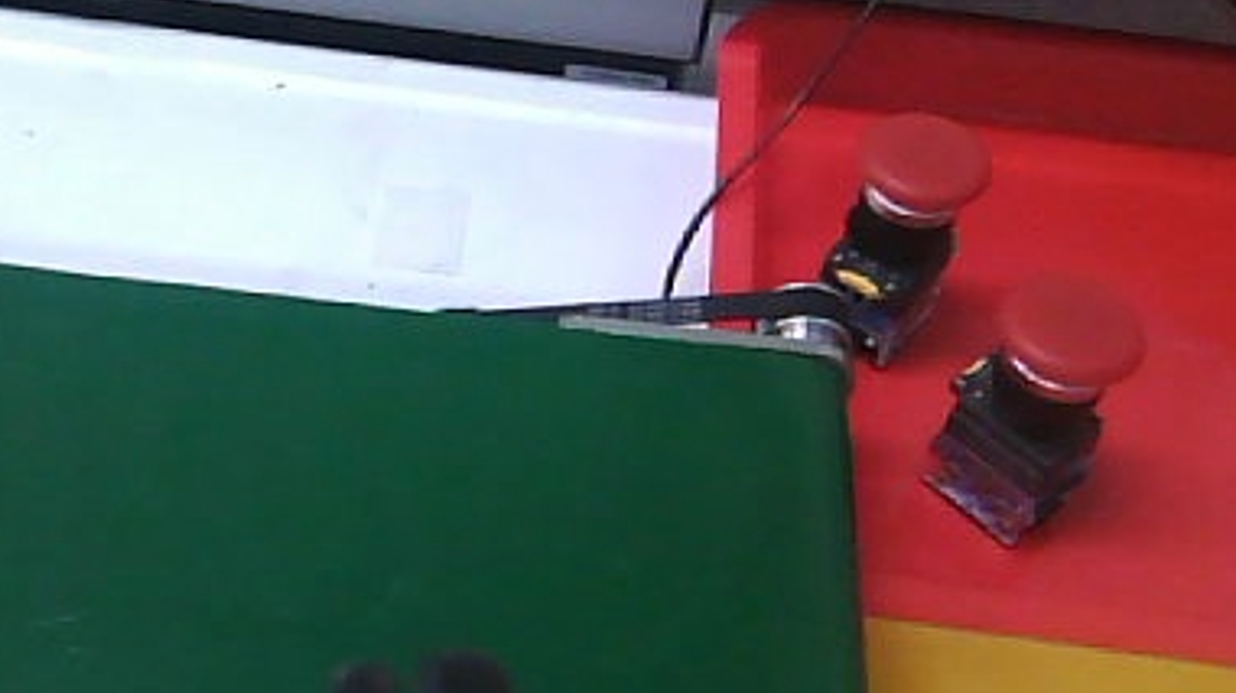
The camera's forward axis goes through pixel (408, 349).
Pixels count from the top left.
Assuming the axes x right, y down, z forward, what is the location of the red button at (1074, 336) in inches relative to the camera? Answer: [6.9, -0.1, 16.6]
